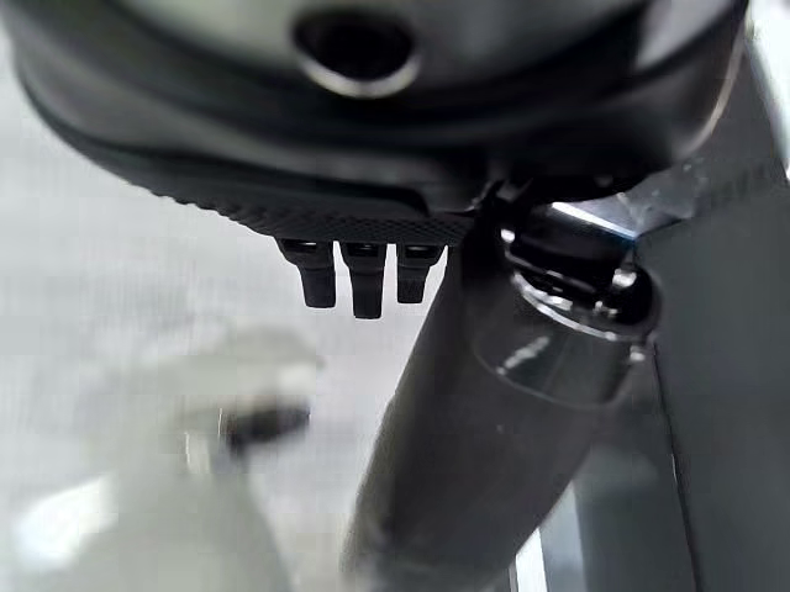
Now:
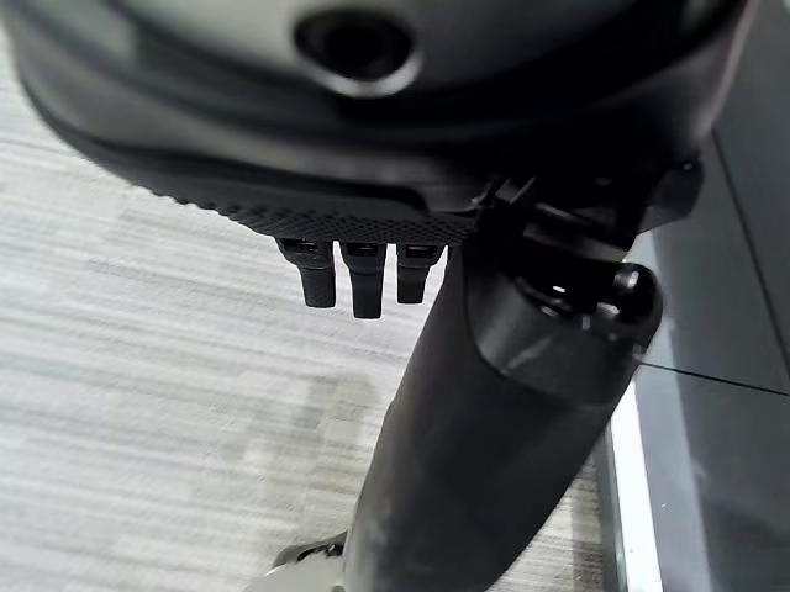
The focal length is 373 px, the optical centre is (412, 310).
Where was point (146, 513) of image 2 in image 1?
[4, 431]
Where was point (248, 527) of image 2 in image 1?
[133, 420]
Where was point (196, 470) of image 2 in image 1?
[54, 377]
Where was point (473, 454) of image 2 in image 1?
on the gripper
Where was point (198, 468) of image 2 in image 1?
[54, 375]
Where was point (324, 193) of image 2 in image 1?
on the gripper
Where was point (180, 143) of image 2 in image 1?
on the gripper
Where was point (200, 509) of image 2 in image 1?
[70, 415]
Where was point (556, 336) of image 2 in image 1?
on the gripper
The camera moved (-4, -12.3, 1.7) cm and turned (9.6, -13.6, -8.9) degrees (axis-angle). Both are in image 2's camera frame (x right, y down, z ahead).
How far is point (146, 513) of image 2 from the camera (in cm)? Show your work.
Same point in image 1: (4, 431)
Lens distortion: too large to triangulate
Depth ≈ 52.7 cm
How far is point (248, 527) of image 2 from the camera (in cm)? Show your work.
Same point in image 1: (133, 420)
Lens distortion: small
Without the rotation = (133, 420) rotated by (-9.6, 13.6, 8.9) degrees = (226, 436)
Shift in y = 436 - 527 = -91 px
Pixels from centre = 436 - 310 = 126 px
Depth = (focal length · move down - pixels from centre · move ahead) / shift = (373 · (-12.3) - 126 · 1.7) / (-91) = (-4587.9 - 214.2) / (-91) = -4802.1 / (-91) = 52.8 cm
